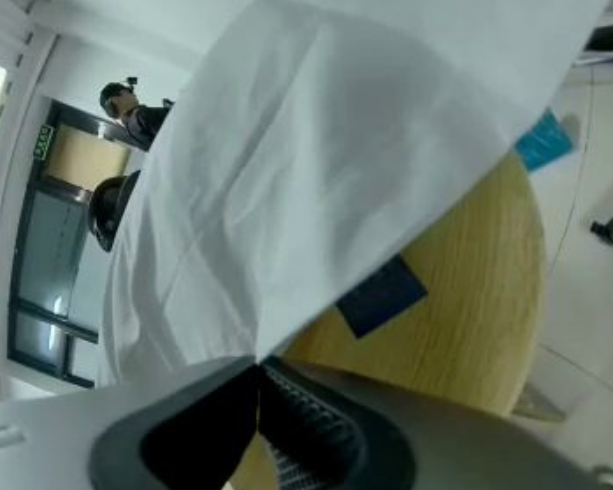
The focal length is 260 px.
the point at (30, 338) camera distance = 7.6 feet
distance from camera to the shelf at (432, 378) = shelf not visible
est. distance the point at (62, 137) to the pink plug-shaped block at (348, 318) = not found
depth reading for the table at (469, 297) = 0.5 feet
